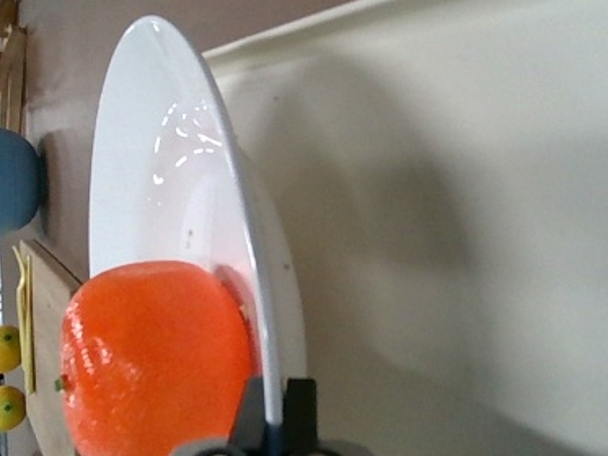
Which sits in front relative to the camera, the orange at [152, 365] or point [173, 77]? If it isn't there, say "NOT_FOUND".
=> orange at [152, 365]
